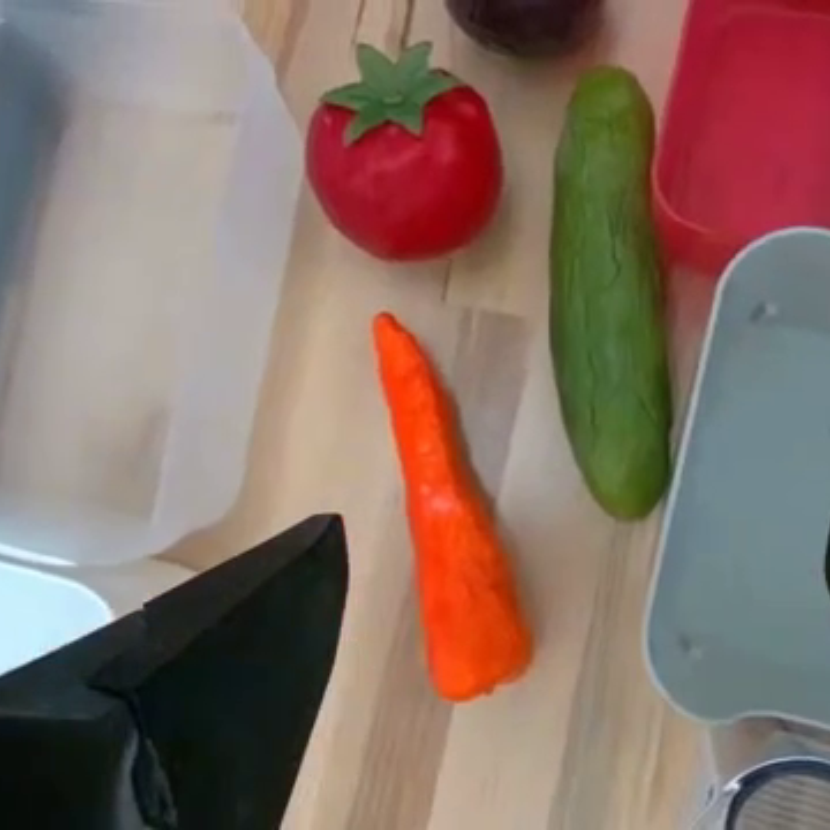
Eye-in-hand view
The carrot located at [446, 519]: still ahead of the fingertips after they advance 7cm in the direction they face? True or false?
True.
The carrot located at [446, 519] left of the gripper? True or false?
True.
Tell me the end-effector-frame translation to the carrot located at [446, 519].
Left: 3.6cm, down: 6.5cm, forward: 13.8cm.
